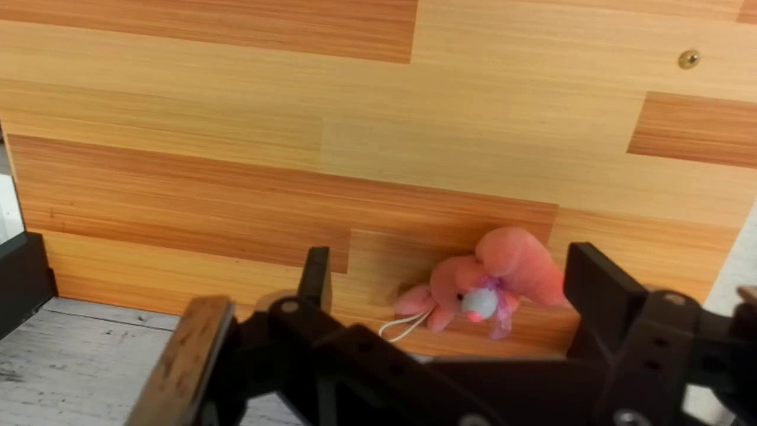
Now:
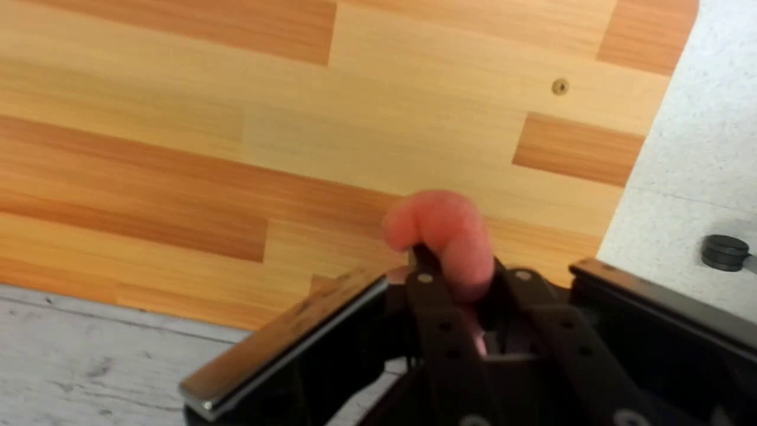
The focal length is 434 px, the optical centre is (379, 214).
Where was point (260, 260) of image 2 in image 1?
[343, 271]
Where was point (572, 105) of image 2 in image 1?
[703, 79]
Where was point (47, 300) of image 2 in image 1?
[140, 319]
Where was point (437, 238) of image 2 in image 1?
moved
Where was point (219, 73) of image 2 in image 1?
[293, 81]
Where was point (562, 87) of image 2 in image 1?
[691, 60]
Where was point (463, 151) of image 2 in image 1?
[568, 143]
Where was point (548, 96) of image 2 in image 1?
[673, 71]
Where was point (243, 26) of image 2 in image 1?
[316, 27]
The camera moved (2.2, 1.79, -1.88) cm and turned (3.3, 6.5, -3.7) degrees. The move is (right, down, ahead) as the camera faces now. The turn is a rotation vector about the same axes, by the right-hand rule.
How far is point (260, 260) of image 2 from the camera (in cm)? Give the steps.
In image 1: (343, 271)
Lens distortion: small
Corrected for the turn = (343, 271) rotated by (-3.3, -6.5, 3.7) degrees = (288, 294)
Disparity in y = 294 - 260 = 34 px
Pixels from centre = 294 - 214 = 80 px
Depth = (focal length * move down - pixels from centre * move ahead) / disparity = (434 * 1.79 - 80 * (-1.88)) / 34 = (776.86 - (-150.4)) / 34 = 927.26 / 34 = 27.3 cm
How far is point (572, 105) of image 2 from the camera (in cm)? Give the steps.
In image 1: (703, 79)
Lens distortion: small
Corrected for the turn = (703, 79) rotated by (-3.3, -6.5, 3.7) degrees = (635, 132)
Disparity in x = 635 - 572 = 63 px
Pixels from centre = 635 - 379 = 256 px
Depth = (focal length * move right - pixels from centre * move ahead) / disparity = (434 * 2.2 - 256 * (-1.88)) / 63 = (954.8 - (-481.28)) / 63 = 1436.08 / 63 = 22.8 cm
